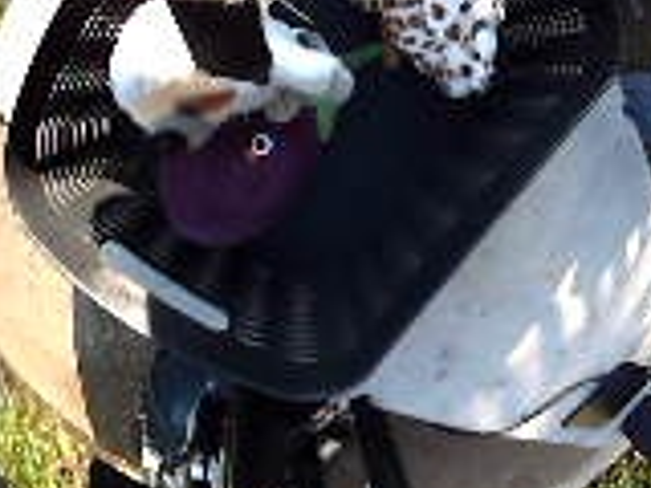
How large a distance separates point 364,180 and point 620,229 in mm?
434

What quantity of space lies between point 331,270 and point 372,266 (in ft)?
0.203

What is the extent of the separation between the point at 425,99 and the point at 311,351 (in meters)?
0.240

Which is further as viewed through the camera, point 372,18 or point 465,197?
point 372,18

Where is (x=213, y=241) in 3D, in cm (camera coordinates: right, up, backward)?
(-8.2, 0.1, -23.7)

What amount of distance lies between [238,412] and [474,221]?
567 millimetres

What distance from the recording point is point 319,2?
0.228 metres

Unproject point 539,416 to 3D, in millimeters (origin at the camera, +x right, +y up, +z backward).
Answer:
(434, -421, -536)

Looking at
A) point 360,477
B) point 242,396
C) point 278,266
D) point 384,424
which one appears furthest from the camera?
point 360,477

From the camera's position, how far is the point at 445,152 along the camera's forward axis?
0.259m

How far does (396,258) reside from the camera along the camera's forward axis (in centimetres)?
23.4

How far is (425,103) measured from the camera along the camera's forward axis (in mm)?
260

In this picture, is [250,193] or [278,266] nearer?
[250,193]

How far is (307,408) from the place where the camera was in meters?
0.653

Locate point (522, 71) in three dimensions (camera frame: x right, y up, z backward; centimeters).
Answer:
(15.9, 15.6, -20.5)

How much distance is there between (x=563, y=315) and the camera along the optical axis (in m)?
0.396

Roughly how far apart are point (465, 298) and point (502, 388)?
0.811 ft

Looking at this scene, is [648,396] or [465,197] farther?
[648,396]

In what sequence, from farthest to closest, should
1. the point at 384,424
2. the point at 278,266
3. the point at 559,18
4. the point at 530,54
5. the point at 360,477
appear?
the point at 360,477
the point at 384,424
the point at 278,266
the point at 530,54
the point at 559,18

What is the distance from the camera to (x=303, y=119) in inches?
8.47

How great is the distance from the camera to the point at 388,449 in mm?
472

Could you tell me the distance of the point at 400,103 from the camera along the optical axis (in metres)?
0.262

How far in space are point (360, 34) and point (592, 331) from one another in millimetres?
626
